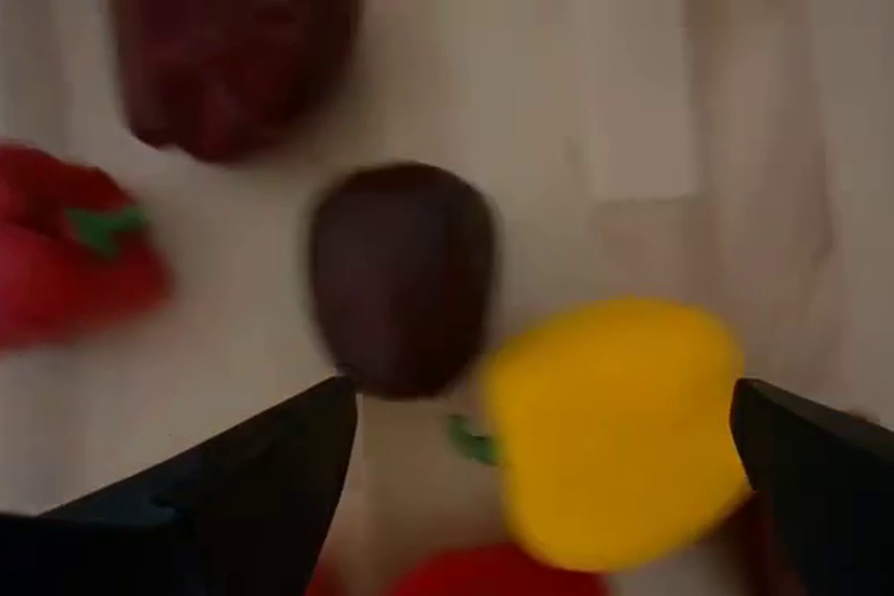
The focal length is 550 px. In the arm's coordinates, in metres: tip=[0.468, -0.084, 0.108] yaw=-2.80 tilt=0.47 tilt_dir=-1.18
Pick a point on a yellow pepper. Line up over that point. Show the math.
Yellow pepper: pixel (610, 433)
Spot straight below the gripper: (544, 400)
Offset right in the picture: about 0.018 m
Offset up in the picture: about -0.010 m
Picture right, in the arm's axes = (cos(yaw), sin(yaw)) = (cos(-2.80), sin(-2.80)) = (-0.942, -0.335)
Picture up, in the arm's axes = (-sin(yaw), cos(yaw)) = (0.335, -0.942)
Move = offset right * picture right + offset up * picture up = 0.018 * (-0.942, -0.335) + (-0.010) * (0.335, -0.942) = (-0.020, 0.003) m
Goal = tip + move = (0.468, -0.084) + (-0.020, 0.003) = (0.448, -0.081) m
Distance to move = sqrt((-0.020)^2 + 0.003^2) = 0.02022 m
Lined up before the move (within 0.02 m)? 0.02022 >= 0.02, so no
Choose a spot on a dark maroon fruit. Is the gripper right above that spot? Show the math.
Dark maroon fruit: pixel (401, 271)
Spot straight below the gripper: (544, 400)
Offset right in the picture: about -0.043 m
Offset up in the picture: about 0.038 m
Picture right, in the arm's axes = (cos(yaw), sin(yaw)) = (cos(-2.80), sin(-2.80)) = (-0.942, -0.335)
Picture up, in the arm's axes = (-sin(yaw), cos(yaw)) = (0.335, -0.942)
Move = offset right * picture right + offset up * picture up = -0.043 * (-0.942, -0.335) + 0.038 * (0.335, -0.942) = (0.053, -0.021) m
Goal = tip + move = (0.468, -0.084) + (0.053, -0.021) = (0.521, -0.105) m
Distance to move = sqrt(0.053^2 + (-0.021)^2) = 0.057 m
Lined up (within 0.02 m)? 0.057 >= 0.02, so no
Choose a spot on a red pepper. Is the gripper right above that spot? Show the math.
Red pepper: pixel (48, 247)
Spot straight below the gripper: (544, 400)
Offset right in the picture: about -0.157 m
Offset up in the picture: about 0.047 m
Picture right, in the arm's axes = (cos(yaw), sin(yaw)) = (cos(-2.80), sin(-2.80)) = (-0.942, -0.335)
Picture up, in the arm's axes = (-sin(yaw), cos(yaw)) = (0.335, -0.942)
Move = offset right * picture right + offset up * picture up = -0.157 * (-0.942, -0.335) + 0.047 * (0.335, -0.942) = (0.164, 0.008) m
Goal = tip + move = (0.468, -0.084) + (0.164, 0.008) = (0.632, -0.076) m
Distance to move = sqrt(0.164^2 + 0.008^2) = 0.164 m
Lined up (within 0.02 m)? 0.164 >= 0.02, so no
